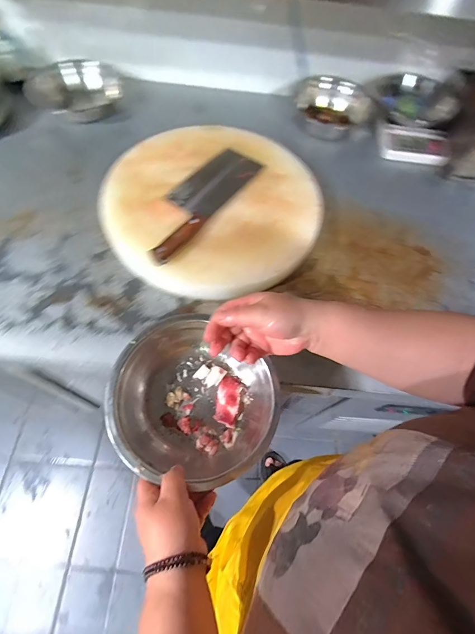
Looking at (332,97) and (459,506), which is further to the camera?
(332,97)

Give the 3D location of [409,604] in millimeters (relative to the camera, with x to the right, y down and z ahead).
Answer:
(82, 137, 151)

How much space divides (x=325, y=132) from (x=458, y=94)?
1.276 feet

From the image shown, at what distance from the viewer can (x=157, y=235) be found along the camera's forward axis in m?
0.57

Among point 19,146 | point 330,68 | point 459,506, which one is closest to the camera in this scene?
point 459,506

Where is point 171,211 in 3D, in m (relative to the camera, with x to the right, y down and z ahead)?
(-0.122, -0.196, 0.590)

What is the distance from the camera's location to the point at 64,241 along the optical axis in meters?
0.60

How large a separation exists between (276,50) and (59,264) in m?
0.74

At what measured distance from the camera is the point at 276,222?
1.988 feet

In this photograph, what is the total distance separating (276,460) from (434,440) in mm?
1028

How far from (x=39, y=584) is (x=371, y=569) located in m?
1.36

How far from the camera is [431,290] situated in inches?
24.53

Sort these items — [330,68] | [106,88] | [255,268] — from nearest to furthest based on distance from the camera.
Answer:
[255,268], [106,88], [330,68]

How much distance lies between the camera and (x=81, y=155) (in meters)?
0.73

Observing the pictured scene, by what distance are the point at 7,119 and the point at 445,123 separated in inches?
39.63

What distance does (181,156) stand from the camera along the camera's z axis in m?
0.68

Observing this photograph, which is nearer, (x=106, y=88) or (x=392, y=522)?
(x=392, y=522)

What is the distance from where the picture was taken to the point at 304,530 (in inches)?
9.08

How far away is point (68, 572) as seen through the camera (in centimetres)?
103.1

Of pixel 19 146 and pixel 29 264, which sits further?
pixel 19 146

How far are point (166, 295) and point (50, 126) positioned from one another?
1.690 ft

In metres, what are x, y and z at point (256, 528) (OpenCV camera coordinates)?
(0.022, 0.251, 0.376)

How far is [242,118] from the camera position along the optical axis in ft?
2.77
